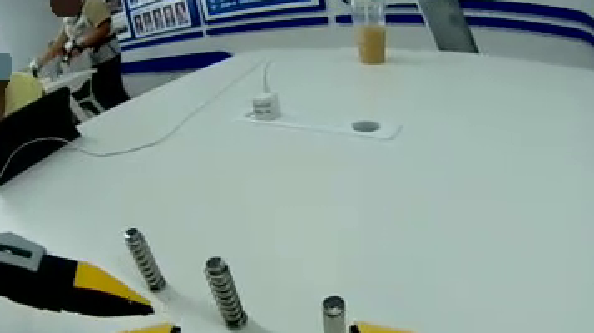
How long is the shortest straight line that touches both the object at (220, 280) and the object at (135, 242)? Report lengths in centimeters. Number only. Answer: 6.9
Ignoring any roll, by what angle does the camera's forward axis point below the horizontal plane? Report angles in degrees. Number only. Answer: 28
